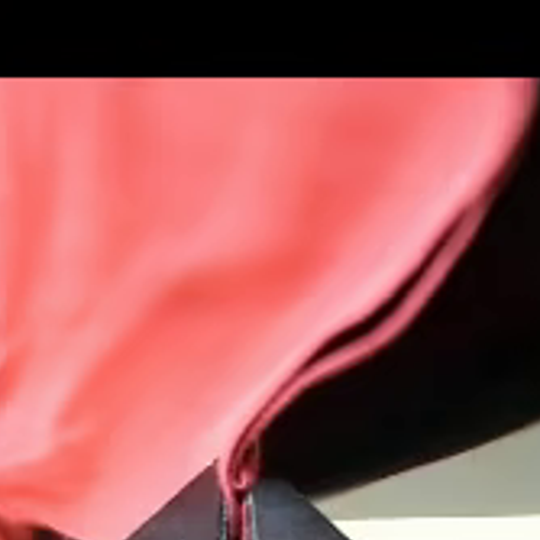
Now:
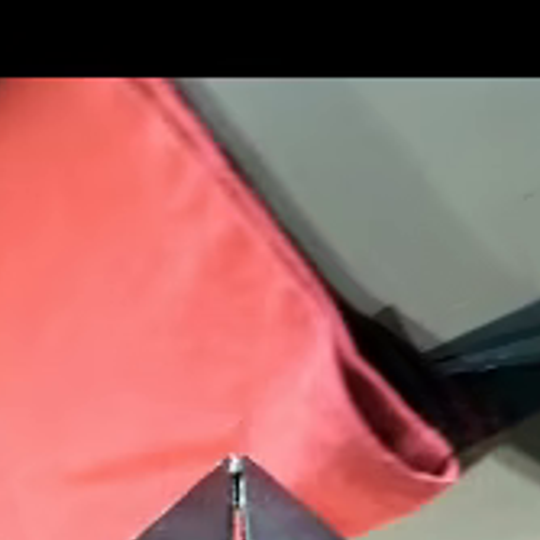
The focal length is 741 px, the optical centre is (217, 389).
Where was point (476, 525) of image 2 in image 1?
out of view
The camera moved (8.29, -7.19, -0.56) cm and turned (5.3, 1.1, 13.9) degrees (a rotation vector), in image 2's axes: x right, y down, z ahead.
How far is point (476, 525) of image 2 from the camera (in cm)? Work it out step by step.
Same point in image 1: out of view, so can't triangulate
Depth by eye: about 15.9 cm
